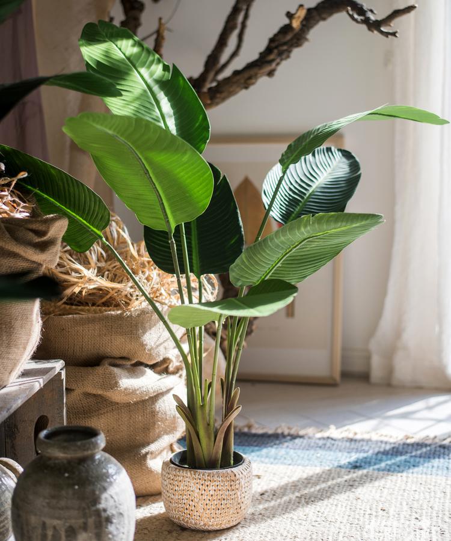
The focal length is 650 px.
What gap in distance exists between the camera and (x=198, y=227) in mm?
1401

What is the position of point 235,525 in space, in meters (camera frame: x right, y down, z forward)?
(0.02, 0.55, 1.42)

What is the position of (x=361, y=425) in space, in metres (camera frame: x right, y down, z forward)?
(0.45, 0.51, 2.15)

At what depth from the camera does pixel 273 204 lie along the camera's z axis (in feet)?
4.75

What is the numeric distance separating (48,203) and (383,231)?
1.70m

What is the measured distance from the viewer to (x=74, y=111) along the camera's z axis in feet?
6.86

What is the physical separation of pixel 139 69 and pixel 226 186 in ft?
1.00

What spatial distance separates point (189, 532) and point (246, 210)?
1544mm

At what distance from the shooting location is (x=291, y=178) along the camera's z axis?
4.91ft

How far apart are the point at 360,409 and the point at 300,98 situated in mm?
1263

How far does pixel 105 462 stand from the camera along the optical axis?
3.19 feet

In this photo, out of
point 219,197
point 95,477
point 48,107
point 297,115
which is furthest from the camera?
point 297,115

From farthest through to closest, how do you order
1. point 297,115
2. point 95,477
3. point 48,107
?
point 297,115, point 48,107, point 95,477

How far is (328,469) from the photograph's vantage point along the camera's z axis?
1.77 m

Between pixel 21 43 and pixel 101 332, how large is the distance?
0.81 metres

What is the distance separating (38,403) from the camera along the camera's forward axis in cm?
132

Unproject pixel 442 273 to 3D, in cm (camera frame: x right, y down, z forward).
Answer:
(85, 1, 256)

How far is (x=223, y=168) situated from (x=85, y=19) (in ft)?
2.82

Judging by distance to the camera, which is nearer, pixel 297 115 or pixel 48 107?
pixel 48 107

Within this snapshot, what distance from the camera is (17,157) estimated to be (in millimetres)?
1313

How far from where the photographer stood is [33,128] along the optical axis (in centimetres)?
177

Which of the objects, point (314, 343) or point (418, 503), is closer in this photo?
point (418, 503)

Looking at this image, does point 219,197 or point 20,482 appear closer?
point 20,482
